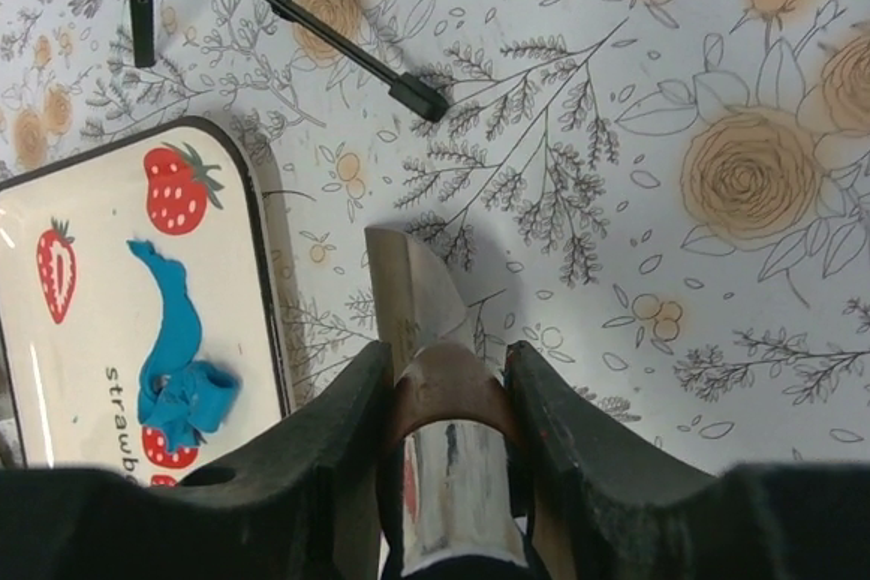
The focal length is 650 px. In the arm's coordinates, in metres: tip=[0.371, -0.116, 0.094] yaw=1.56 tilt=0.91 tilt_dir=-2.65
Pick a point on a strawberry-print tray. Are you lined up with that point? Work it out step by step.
Strawberry-print tray: pixel (159, 189)
Going straight down, the gripper lands at: (590, 302)
Offset right in the image ≈ -0.234 m
Offset up in the image ≈ 0.043 m
Image right, in the arm's axes = (cos(yaw), sin(yaw)) = (cos(1.56), sin(1.56)) = (0.011, 1.000)
Image up, in the arm's axes = (-sin(yaw), cos(yaw)) = (-1.000, 0.011)
Move = offset right · image right + offset up · image up = -0.234 · (0.011, 1.000) + 0.043 · (-1.000, 0.011) = (-0.046, -0.234) m
New position = tip + move = (0.371, -0.116) + (-0.046, -0.234) = (0.325, -0.350) m
Distance to move = √((-0.046)² + (-0.234)²) = 0.238 m
Lined up (within 0.02 m)? 0.238 ≥ 0.02, so no
